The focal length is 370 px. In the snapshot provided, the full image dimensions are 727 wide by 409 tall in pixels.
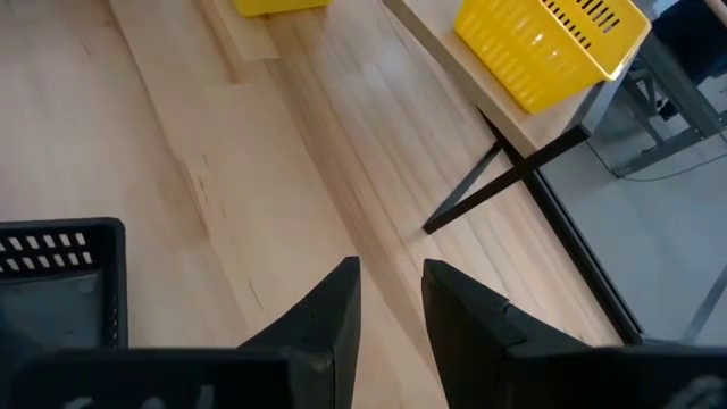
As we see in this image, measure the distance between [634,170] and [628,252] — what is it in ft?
1.927

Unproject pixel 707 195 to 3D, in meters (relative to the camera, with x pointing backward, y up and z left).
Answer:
(-2.209, 0.065, -2.076)

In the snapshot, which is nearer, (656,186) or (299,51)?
(299,51)

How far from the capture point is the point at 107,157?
27.1cm

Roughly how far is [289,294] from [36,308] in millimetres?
154

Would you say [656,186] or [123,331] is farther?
[656,186]

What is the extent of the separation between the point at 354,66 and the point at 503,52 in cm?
21.7

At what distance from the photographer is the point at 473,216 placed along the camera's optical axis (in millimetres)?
418

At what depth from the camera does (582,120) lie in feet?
0.766

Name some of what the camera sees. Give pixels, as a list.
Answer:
- yellow basket [278,6]

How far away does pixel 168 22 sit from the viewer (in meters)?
0.344

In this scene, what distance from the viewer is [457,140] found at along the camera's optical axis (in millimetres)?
462

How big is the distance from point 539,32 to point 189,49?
0.296 metres

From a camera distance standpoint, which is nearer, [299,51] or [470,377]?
[470,377]

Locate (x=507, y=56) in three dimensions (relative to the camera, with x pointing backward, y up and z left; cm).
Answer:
(-25.4, 10.4, -10.0)

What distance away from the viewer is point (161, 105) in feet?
1.006

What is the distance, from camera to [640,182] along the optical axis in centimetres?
220.2

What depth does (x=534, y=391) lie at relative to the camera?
53 mm
